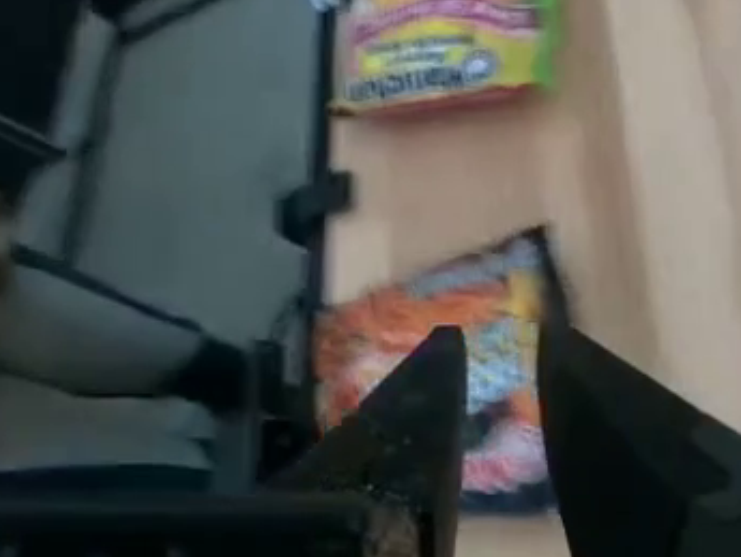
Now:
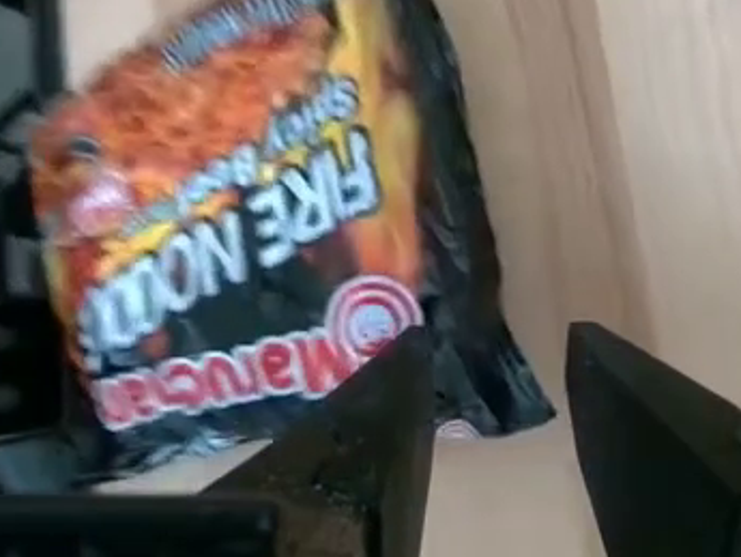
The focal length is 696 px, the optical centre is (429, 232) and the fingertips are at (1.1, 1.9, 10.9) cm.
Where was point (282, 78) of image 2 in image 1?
[479, 312]
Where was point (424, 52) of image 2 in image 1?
[555, 308]
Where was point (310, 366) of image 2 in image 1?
[486, 476]
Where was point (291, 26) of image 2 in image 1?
[483, 285]
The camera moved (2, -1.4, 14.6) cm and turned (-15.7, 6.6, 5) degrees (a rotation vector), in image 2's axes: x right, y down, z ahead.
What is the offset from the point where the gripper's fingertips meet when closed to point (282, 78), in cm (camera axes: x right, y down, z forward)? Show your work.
Same point in image 1: (479, 312)
Lens distortion: small
With the camera's turn undone = (479, 312) rotated by (15.7, -6.6, -5) degrees = (397, 119)
Parallax in x = 397 - 282 = 115 px
Pixels from centre = 397 - 429 = -32 px
Depth = (focal length × move right - pixels from centre × move ahead) / parallax = (696 × 2 - (-32) × 14.6) / 115 = (1392 - (-467.2)) / 115 = 1859.2 / 115 = 16.2 cm
Right of the camera = (x - centre x) × depth / focal length = (282 - 429) × 16.2 / 696 = -3.4 cm
Down from the camera = (y - centre y) × depth / focal length = (78 - 232) × 16.2 / 696 = -3.6 cm
From the fingertips = (right, down, depth) - fingertips = (-3.4, -3.6, 16.2) - (1.1, 1.9, 10.9) = (-4.5, -5.5, 5.3) cm
Between the fingers? no
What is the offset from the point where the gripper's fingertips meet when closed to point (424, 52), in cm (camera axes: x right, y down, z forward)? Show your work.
Same point in image 1: (555, 308)
Lens distortion: small
With the camera's turn undone = (555, 308) rotated by (15.7, -6.6, -5) degrees = (472, 108)
Parallax in y = 108 - 52 = 56 px
Pixels from centre = 108 - 232 = -124 px
Depth = (focal length × move down - pixels from centre × move ahead) / parallax = (696 × (-1.4) - (-124) × 14.6) / 56 = (-974.4 - (-1810.4)) / 56 = 836 / 56 = 14.9 cm
Right of the camera = (x - centre x) × depth / focal length = (424 - 429) × 14.9 / 696 = -0.1 cm
Down from the camera = (y - centre y) × depth / focal length = (52 - 232) × 14.9 / 696 = -3.9 cm
From the fingertips = (right, down, depth) - fingertips = (-0.1, -3.9, 14.9) - (1.1, 1.9, 10.9) = (-1.2, -5.8, 4.0) cm
Between the fingers? no
